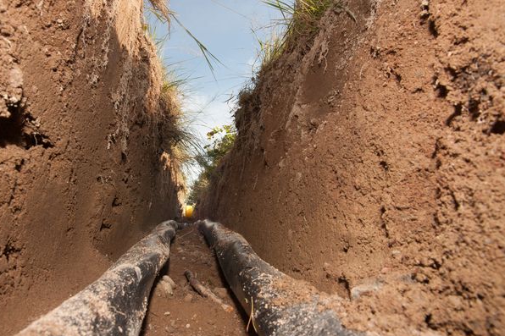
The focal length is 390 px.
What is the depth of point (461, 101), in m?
0.281
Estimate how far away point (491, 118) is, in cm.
25.9
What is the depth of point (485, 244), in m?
0.246
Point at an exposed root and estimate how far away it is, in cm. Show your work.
Location: (205, 291)
Edge pixels: (184, 273), (231, 311)
Span in pixels = sqrt((231 - 184)^2 + (311 - 273)^2) = 60 px
Actual span ≈ 8.0 cm
Depth = focal length * actual span / span in pixels = 390 * 8.0 / 60 = 52.0 cm
